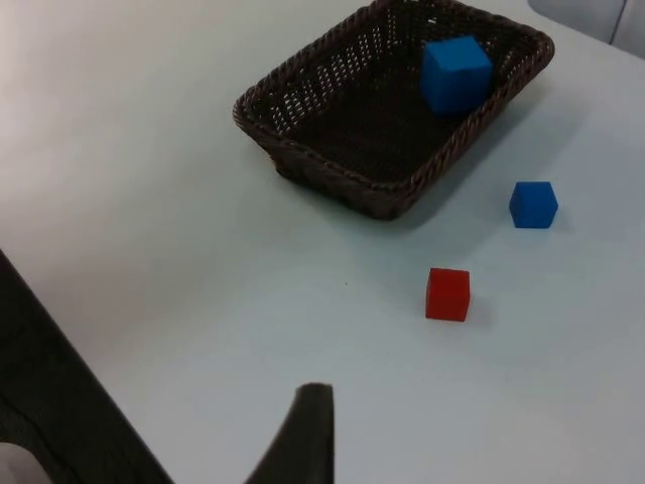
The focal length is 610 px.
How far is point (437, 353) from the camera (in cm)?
45.0
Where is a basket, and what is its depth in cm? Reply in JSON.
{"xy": [333, 172], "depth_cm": 48.4}
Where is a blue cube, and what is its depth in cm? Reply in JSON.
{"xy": [456, 72], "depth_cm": 57.7}
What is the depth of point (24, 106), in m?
0.66
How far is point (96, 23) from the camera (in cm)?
77.1
